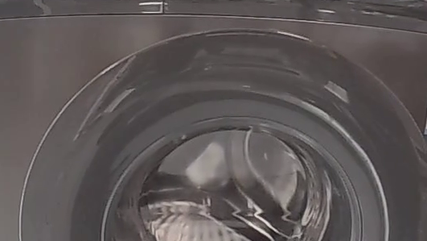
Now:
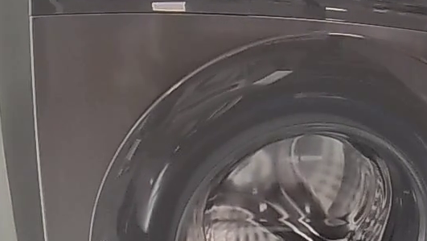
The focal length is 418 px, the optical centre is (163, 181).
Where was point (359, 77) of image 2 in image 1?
[270, 71]
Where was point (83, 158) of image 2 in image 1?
[15, 152]
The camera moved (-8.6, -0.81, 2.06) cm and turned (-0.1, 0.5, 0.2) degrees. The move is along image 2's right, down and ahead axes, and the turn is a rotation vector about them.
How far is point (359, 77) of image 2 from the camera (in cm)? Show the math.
In image 1: (270, 71)
Lens distortion: too large to triangulate
Depth by eye ≈ 36.6 cm
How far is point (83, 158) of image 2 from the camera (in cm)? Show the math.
In image 1: (15, 152)
Lens distortion: too large to triangulate
Depth by eye ≈ 43.1 cm
